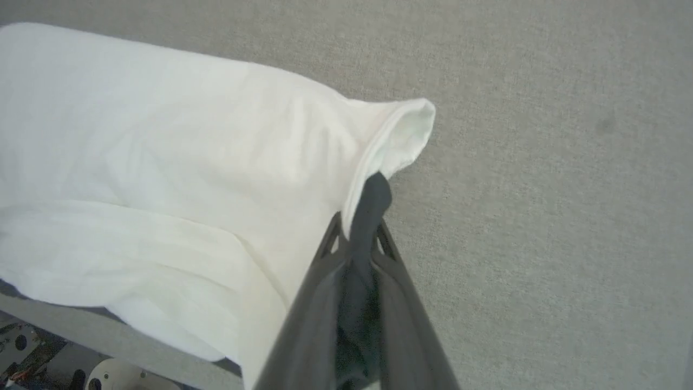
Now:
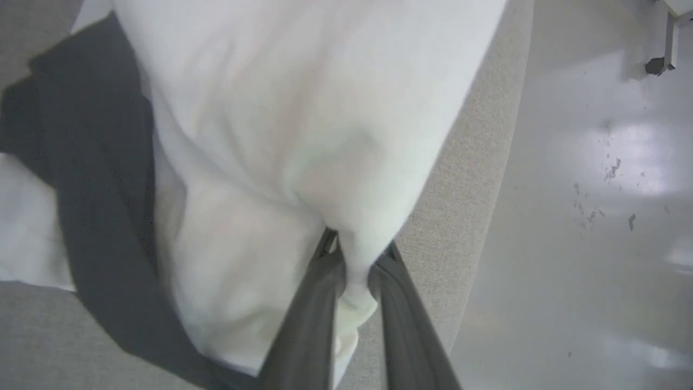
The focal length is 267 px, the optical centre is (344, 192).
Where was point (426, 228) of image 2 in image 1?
[630, 235]
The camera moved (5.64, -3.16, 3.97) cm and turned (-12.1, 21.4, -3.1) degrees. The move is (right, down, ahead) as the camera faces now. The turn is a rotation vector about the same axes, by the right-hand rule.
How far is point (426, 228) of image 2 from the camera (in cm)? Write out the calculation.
Match in image 1: (630, 235)
Lens distortion: too large to triangulate
Depth ≈ 19.0 cm
